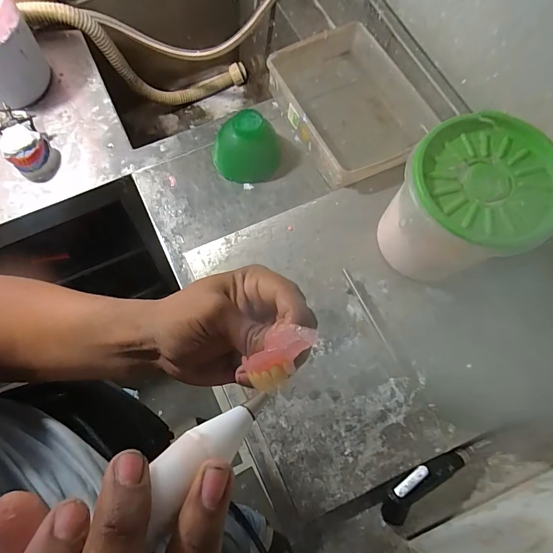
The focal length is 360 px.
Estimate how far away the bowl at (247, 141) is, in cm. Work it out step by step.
Edge pixels: (249, 108), (248, 184)
True size ≈ 13.0 cm
Apparent size = √((249 - 248)² + (184 - 108)²) = 76 px
Depth = focal length · true size / apparent size = 360 · 13.0 / 76 = 61.6 cm
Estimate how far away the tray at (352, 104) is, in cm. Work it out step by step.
Edge pixels: (311, 36), (394, 167)
True size ≈ 27.4 cm
Apparent size = √((394 - 311)² + (167 - 36)²) = 155 px
Depth = focal length · true size / apparent size = 360 · 27.4 / 155 = 63.6 cm
